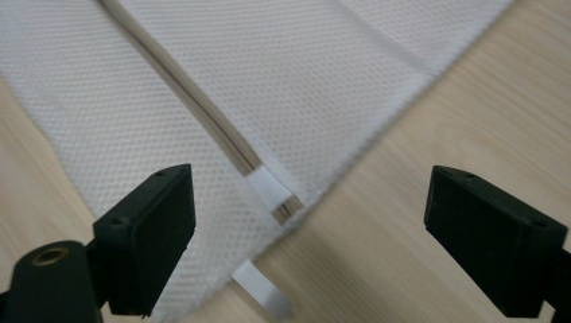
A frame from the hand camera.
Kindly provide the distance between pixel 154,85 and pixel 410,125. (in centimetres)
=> 15.5
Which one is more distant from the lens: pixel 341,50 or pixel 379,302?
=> pixel 341,50
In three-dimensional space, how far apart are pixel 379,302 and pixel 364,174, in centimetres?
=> 6.5
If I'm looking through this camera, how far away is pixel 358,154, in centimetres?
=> 16.5
